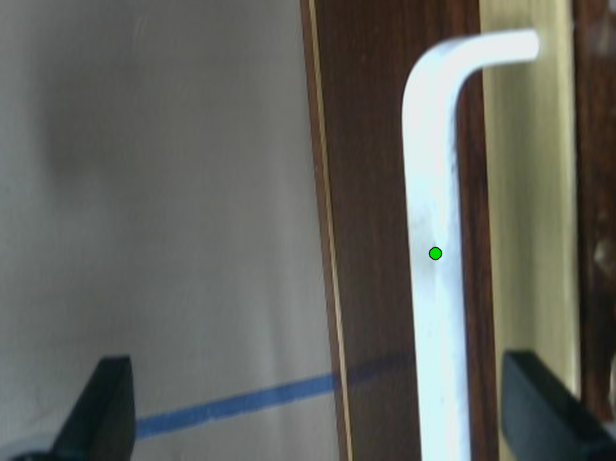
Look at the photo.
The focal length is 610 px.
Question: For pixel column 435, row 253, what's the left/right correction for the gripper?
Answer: 0.029 m right

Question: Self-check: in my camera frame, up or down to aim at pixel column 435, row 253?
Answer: Up

